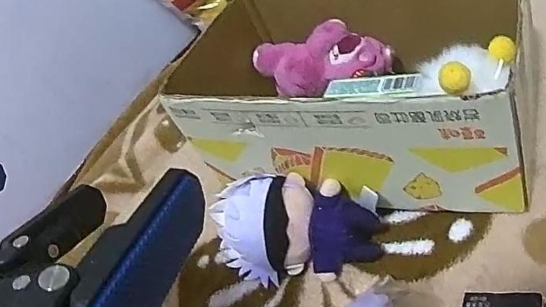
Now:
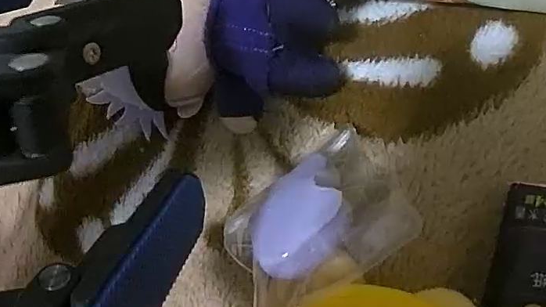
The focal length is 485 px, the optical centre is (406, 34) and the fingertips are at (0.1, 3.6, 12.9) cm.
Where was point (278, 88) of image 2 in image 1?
[348, 258]
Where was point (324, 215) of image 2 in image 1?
[378, 305]
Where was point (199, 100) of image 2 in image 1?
[302, 265]
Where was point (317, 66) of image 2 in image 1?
[369, 246]
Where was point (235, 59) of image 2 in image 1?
[325, 243]
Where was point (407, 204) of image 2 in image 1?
[417, 306]
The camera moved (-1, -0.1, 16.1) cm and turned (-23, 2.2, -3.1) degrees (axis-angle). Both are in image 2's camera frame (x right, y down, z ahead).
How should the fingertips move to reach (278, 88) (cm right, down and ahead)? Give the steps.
Same point in image 1: (348, 258)
Lens distortion: too large to triangulate
Depth by eye ≈ 16.0 cm
Right of the camera ≈ -4.4 cm
Down from the camera ≈ 1.8 cm
From the fingertips = (right, down, depth) - fingertips = (-4.4, 1.8, 16.0) - (0.1, 3.6, 12.9) = (-4.5, -1.8, 3.1) cm
Would the fingertips close on that exact spot? no
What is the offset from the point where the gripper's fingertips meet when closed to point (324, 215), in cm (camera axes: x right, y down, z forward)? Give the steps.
Same point in image 1: (378, 305)
Lens distortion: too large to triangulate
Depth by eye ≈ 10.8 cm
Right of the camera ≈ -1.9 cm
Down from the camera ≈ 4.3 cm
From the fingertips = (right, down, depth) - fingertips = (-1.9, 4.3, 10.8) - (0.1, 3.6, 12.9) = (-2.0, 0.7, -2.1) cm
Would the fingertips close on that exact spot? maybe
